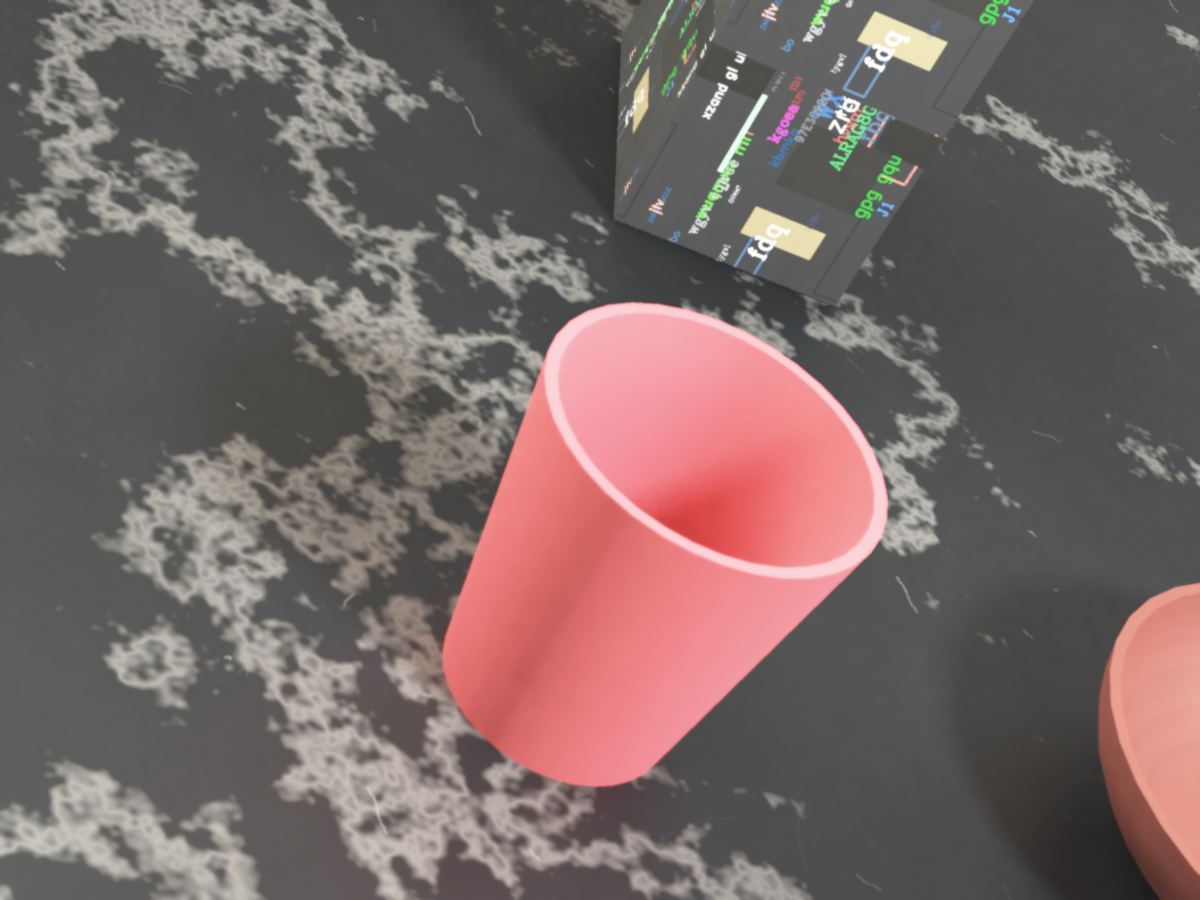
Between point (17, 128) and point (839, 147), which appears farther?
point (839, 147)

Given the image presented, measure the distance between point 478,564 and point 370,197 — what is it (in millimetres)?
163

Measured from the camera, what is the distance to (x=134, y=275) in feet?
2.181

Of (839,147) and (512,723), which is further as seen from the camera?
(839,147)

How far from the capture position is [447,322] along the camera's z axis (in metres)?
0.705

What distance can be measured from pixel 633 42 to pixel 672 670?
30.1cm

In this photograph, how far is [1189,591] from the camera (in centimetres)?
69.5

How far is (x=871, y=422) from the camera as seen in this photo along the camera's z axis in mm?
756

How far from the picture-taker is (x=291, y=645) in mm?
599

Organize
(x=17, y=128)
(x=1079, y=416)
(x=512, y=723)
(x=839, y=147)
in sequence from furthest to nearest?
(x=1079, y=416), (x=839, y=147), (x=17, y=128), (x=512, y=723)

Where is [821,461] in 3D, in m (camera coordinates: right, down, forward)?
(0.048, 0.002, 0.605)

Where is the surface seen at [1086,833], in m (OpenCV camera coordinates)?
(0.117, 0.092, 0.670)

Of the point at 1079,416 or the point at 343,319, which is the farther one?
the point at 1079,416

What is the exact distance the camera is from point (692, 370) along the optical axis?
0.611m

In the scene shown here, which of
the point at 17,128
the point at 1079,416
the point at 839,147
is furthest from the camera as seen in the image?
the point at 1079,416

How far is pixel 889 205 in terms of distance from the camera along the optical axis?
0.765 meters

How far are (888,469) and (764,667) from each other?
101mm

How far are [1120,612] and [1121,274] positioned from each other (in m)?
0.167

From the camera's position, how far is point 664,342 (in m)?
0.605

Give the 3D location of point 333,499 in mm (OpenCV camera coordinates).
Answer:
(-61, 11, 638)

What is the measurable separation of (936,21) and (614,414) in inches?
6.93

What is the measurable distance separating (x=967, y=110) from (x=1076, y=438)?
15.7 centimetres

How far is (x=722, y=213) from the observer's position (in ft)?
2.520
